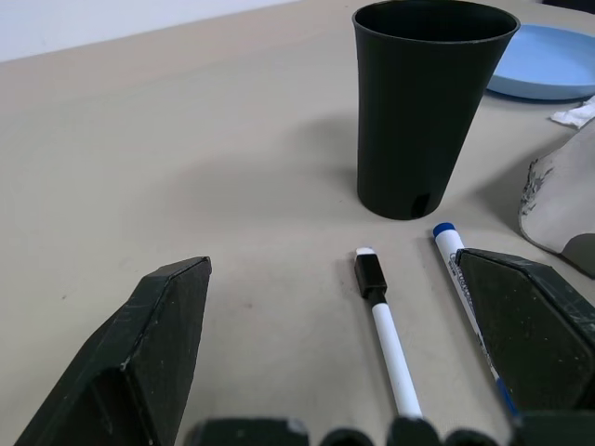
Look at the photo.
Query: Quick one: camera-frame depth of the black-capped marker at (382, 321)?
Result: 158 millimetres
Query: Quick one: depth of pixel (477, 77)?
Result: 162 millimetres
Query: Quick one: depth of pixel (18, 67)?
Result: 421 millimetres
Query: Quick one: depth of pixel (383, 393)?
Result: 144 millimetres
